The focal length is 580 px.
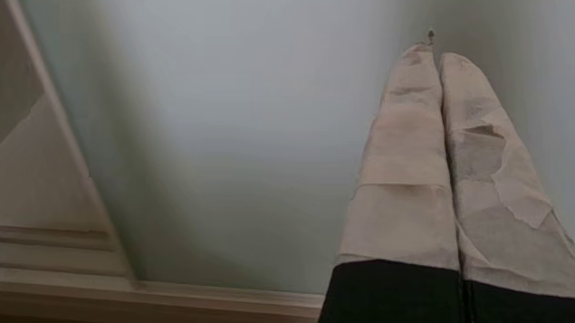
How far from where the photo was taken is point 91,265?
883 mm

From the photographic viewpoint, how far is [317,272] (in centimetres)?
74.9

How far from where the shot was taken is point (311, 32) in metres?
0.492

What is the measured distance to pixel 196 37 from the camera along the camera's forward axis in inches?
20.52

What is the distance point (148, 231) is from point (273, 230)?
15.8 cm

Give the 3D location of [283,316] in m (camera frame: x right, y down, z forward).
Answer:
(-0.001, 0.207, 0.823)

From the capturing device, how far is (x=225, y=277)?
0.809 metres

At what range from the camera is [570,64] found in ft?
1.519

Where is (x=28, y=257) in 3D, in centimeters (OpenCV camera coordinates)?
(-35.8, 13.1, 90.7)

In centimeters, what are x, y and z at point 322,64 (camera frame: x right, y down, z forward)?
(3.2, -8.6, 51.4)

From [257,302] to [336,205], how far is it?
0.802 feet

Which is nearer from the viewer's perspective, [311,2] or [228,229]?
[311,2]

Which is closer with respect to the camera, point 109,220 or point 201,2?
point 201,2

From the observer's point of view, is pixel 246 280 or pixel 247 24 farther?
pixel 246 280

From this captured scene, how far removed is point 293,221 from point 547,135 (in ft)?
0.978

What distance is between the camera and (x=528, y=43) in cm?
46.1

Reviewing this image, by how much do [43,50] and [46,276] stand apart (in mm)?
438

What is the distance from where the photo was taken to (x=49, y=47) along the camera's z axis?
22.26 inches

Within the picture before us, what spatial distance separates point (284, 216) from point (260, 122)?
5.63 inches

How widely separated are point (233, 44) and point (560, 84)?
289 mm

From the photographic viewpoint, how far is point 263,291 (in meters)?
0.823
